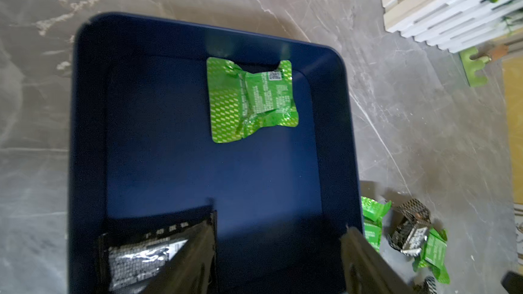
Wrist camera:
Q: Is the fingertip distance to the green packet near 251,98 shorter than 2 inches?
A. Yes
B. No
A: B
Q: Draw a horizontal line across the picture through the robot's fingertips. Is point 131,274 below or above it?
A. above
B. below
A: B
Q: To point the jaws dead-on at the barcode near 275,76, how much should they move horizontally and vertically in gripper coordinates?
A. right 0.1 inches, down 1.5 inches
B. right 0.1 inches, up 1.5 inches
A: B
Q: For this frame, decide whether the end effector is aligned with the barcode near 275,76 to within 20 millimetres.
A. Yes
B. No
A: B
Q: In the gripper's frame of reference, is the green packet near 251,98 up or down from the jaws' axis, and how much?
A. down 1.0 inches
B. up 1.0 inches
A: B
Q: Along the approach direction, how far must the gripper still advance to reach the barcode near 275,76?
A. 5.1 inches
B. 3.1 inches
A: A
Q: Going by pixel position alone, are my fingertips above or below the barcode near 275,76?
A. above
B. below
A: B
